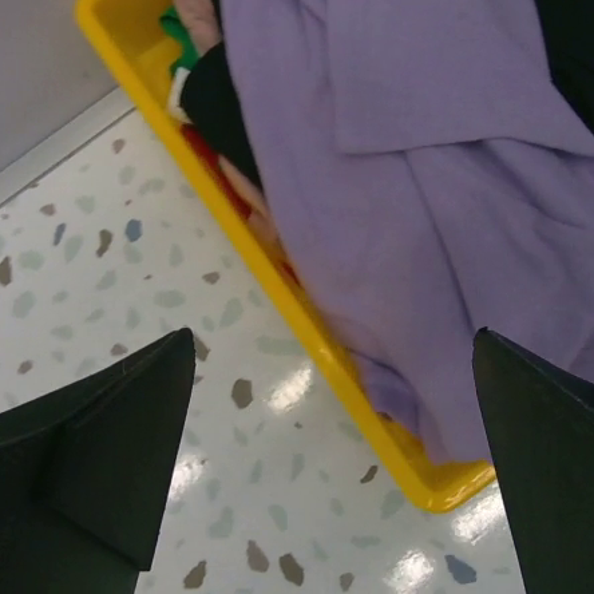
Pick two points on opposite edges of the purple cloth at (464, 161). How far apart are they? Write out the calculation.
Physical span ≈ 15.1 cm
Opposite edges: (294, 262), (565, 103)
Apparent span = √((565 − 294)² + (262 − 103)²) = 314 px
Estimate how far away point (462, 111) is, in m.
0.22
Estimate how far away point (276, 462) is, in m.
0.33
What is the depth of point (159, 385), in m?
0.12
